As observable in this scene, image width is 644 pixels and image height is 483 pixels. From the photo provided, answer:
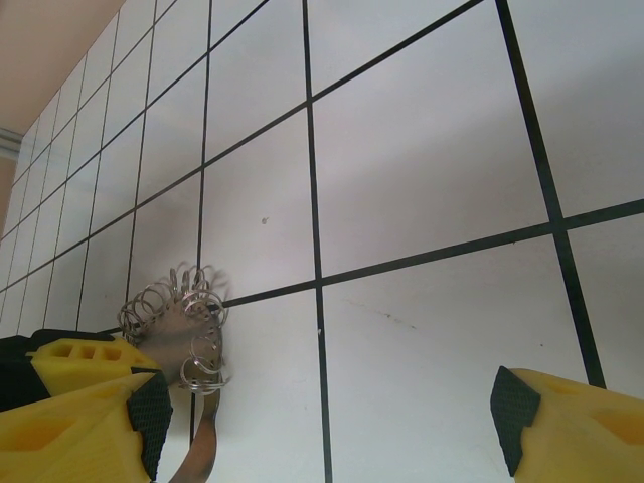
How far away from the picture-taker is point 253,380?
0.656ft

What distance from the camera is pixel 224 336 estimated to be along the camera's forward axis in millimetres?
222

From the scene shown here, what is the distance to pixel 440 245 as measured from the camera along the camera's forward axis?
0.488 feet

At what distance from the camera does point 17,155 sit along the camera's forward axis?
759 mm

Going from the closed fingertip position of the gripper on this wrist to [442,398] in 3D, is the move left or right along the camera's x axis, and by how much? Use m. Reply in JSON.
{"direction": "right", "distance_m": 0.040}

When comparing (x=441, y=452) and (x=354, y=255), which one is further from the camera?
(x=354, y=255)

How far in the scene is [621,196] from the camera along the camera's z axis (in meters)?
0.12

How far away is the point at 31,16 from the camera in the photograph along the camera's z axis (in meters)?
0.52

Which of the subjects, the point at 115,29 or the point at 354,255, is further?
the point at 115,29

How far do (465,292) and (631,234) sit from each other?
0.05 m

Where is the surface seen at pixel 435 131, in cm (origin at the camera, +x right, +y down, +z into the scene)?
(4.6, -4.6, 16.0)

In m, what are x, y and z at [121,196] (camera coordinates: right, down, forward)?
(-0.184, -0.045, 0.362)

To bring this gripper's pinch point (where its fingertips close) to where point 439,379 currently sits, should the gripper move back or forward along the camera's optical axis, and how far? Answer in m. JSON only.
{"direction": "forward", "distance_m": 0.046}

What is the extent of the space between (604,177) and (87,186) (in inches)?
18.34

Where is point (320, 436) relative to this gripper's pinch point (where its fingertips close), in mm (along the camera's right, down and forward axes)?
(-3, 46, 74)

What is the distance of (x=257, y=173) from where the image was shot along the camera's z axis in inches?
9.17

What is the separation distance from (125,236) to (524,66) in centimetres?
31.5

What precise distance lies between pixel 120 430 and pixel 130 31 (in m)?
0.49

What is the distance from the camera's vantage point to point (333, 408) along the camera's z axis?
0.541ft

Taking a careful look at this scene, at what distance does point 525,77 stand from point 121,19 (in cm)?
50.5

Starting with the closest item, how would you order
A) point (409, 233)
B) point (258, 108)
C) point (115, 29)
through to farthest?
point (409, 233), point (258, 108), point (115, 29)

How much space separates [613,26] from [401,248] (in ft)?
0.33

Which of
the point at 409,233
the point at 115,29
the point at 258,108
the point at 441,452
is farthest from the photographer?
the point at 115,29

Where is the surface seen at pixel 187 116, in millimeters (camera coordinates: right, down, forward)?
(-104, -100, 306)

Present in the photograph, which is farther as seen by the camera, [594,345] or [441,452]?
[441,452]

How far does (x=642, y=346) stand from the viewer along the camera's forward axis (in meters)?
0.10

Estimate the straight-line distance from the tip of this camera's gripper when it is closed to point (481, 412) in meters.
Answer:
0.06
